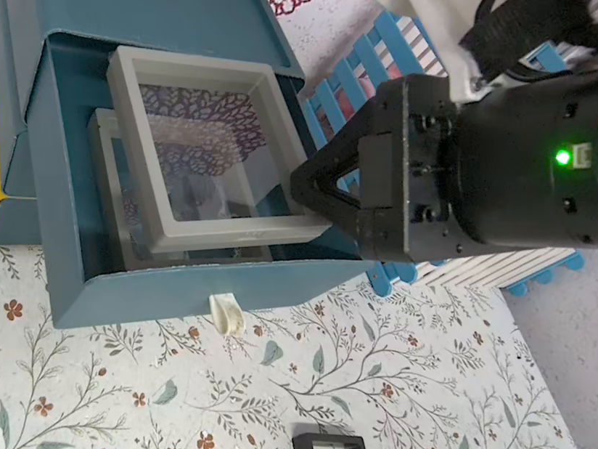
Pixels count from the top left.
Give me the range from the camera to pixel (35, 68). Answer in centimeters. Somewhere near 25 cm.
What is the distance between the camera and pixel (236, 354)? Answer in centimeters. Maybe 47 cm.
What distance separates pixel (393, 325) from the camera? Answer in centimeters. Approximately 64 cm.
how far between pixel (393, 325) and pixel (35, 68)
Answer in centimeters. 51 cm or so.
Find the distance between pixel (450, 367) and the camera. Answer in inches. Depth: 26 in.
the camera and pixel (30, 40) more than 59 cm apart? No
